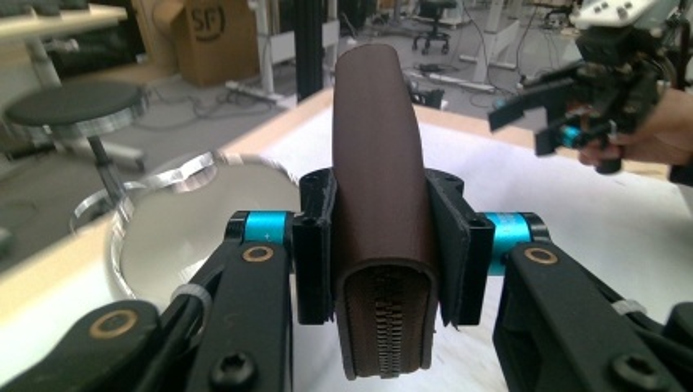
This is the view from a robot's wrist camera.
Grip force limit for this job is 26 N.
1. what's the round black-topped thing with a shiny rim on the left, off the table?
a stool
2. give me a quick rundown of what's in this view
A black two-jaw gripper with teal parts is in the foreground at a white-topped table with wooden edges, with a pale, shiny-rimmed item on the left. A person's hand is at another black gripper device on the right. Behind the table are a round stool, a cardboard box, desk legs and cables on a grey floor.
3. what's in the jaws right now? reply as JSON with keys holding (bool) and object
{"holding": true, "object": "dark brown case with a zipper"}
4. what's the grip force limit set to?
26 N
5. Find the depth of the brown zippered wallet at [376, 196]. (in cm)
9.4 centimetres
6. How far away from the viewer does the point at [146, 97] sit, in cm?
101.5 centimetres
